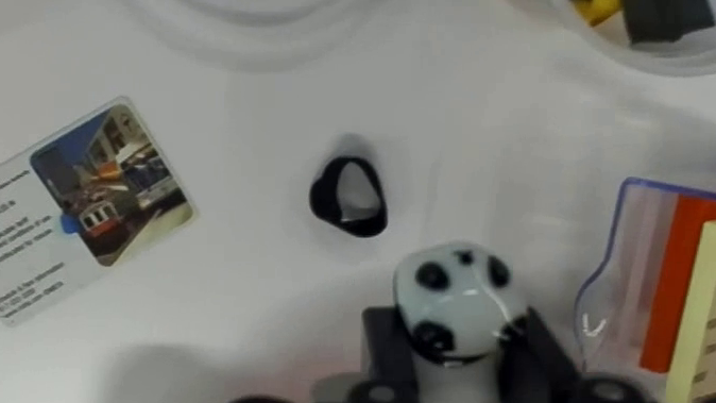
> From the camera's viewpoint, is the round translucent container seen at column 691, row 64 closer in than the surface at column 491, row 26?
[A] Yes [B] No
A
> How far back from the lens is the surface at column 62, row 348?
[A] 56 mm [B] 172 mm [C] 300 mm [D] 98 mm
C
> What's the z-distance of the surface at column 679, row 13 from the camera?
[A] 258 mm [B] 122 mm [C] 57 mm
A
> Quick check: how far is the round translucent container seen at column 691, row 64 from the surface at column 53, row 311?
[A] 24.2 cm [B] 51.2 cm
A
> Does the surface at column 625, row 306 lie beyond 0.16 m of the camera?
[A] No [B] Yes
B
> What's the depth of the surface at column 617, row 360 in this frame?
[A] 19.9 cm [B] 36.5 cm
B
